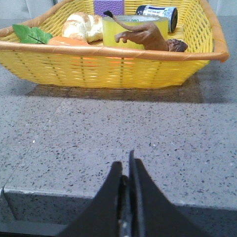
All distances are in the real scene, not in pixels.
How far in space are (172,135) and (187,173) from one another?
50 millimetres

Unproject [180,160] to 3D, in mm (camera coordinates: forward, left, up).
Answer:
(208, -53, -36)

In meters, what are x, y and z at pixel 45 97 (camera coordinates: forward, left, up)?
(0.314, 0.094, 0.028)

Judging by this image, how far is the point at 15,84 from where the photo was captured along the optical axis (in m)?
0.352

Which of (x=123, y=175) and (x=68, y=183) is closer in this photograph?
(x=123, y=175)

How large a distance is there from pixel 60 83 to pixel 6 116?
77mm

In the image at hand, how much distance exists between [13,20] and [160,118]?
2.156ft

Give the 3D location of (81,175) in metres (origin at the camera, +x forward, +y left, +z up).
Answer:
(0.200, 0.030, -0.046)

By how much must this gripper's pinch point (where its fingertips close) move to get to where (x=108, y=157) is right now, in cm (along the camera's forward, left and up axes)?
(9.8, 1.4, -0.5)

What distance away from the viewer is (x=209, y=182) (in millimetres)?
187

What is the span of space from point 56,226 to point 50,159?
2.13 inches

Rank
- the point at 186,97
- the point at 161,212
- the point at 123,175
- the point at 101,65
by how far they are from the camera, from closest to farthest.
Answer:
the point at 161,212 → the point at 123,175 → the point at 101,65 → the point at 186,97

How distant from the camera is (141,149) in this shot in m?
0.223

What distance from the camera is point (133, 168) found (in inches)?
4.03

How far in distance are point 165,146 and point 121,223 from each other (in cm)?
15.7

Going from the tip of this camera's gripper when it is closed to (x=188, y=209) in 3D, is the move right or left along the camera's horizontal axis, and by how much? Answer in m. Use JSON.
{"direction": "right", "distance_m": 0.045}

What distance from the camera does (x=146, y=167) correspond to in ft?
0.666

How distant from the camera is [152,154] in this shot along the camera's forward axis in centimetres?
21.6

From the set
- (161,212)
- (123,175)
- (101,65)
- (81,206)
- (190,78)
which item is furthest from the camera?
(190,78)

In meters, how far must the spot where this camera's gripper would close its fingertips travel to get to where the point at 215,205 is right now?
0.088

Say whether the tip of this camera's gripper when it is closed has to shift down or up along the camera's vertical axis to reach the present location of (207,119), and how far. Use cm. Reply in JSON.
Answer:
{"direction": "up", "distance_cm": 2.8}

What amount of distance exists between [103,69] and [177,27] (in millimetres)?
312

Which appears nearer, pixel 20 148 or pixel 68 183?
pixel 68 183

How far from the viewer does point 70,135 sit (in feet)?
0.799

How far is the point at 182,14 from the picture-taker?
1.785ft

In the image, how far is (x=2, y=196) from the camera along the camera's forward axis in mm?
192

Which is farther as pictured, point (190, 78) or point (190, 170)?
point (190, 78)
